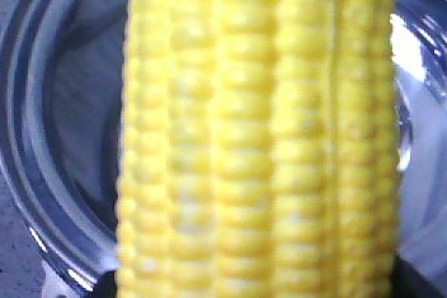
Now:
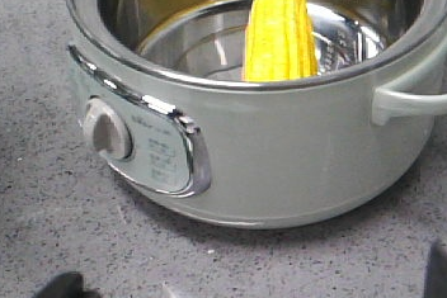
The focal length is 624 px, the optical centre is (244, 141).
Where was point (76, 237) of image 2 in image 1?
out of view
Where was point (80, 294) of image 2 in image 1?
on the gripper
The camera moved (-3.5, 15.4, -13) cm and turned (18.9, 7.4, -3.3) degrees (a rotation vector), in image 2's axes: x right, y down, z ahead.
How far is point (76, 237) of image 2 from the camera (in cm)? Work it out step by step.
Match in image 1: out of view, so can't triangulate
Depth by eye: about 41.2 cm
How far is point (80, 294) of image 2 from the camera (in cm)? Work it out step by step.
Match in image 1: it moves with the camera, so can't triangulate
Depth by eye: about 10.4 cm
